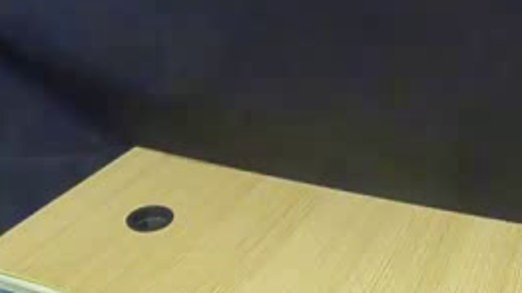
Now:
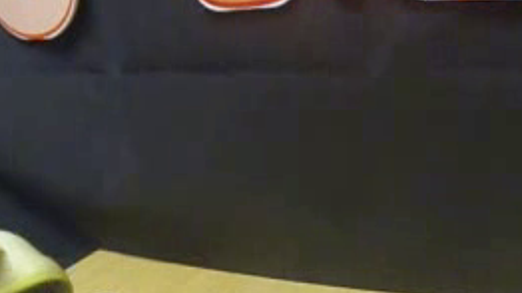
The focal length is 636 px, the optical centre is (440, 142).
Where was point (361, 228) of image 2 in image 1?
[493, 149]
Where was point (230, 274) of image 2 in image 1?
[307, 188]
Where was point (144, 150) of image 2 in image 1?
[229, 37]
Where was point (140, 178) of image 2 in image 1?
[216, 70]
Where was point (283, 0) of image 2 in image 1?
out of view
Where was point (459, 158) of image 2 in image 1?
out of view
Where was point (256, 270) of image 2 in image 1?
[343, 186]
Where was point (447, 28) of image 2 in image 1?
out of view
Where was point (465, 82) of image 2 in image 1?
out of view
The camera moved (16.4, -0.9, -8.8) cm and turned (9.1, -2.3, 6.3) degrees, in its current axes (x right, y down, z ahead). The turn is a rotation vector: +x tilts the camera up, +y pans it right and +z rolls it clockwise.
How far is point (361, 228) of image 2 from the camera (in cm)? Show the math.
In image 1: (493, 149)
Lens distortion: too large to triangulate
Depth ≈ 67.5 cm
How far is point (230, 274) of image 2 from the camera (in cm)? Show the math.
In image 1: (307, 188)
Lens distortion: too large to triangulate
Depth ≈ 77.7 cm
